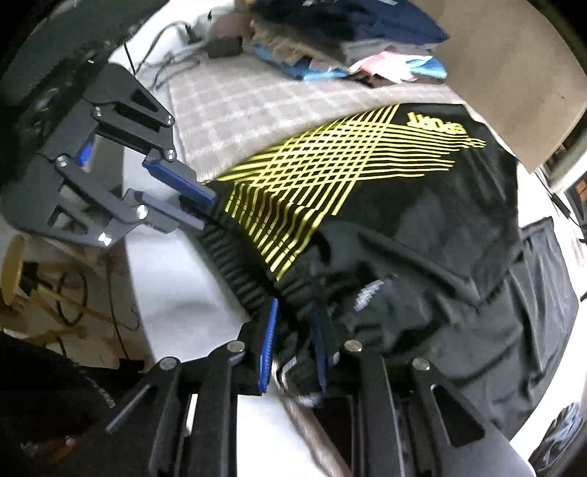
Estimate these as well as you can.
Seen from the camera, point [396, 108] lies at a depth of 9 inches.
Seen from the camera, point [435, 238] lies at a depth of 7 inches.
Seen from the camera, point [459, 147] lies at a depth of 9 inches.
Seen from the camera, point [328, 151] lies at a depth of 8 inches.
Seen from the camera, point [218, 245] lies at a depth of 6 inches.
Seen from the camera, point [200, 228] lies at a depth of 6 inches.
